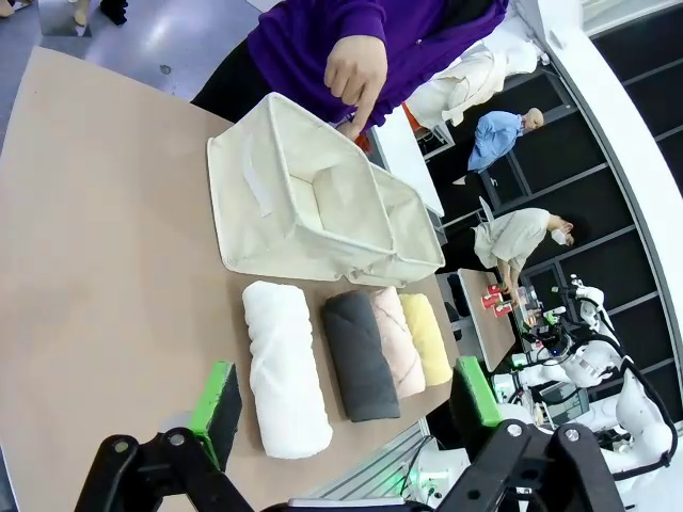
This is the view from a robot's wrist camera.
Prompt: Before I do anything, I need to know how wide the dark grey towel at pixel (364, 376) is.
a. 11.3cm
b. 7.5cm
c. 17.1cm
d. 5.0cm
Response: b.

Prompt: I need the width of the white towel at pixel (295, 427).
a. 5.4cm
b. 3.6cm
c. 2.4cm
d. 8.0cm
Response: d.

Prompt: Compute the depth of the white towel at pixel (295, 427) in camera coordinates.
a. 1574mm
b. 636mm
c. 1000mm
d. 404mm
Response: d.

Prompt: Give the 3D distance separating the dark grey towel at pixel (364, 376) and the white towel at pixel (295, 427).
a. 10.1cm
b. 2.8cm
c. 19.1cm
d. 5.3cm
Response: c.

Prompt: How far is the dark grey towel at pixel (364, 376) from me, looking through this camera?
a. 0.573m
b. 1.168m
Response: a.

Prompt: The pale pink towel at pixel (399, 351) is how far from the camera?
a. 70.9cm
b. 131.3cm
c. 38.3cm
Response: a.

